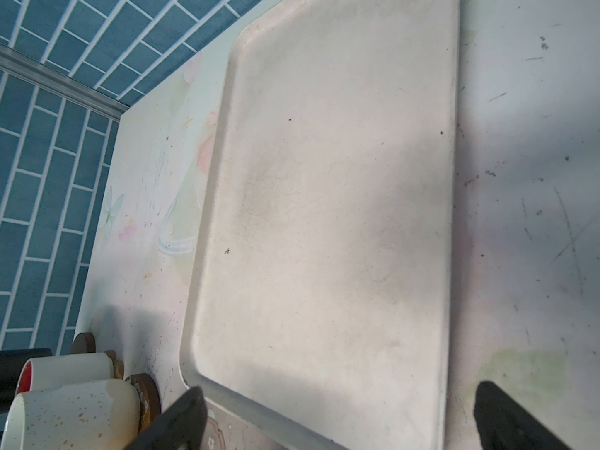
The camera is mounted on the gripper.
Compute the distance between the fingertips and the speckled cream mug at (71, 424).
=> Around 13.0 inches
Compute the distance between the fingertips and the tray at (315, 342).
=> Around 4.7 inches
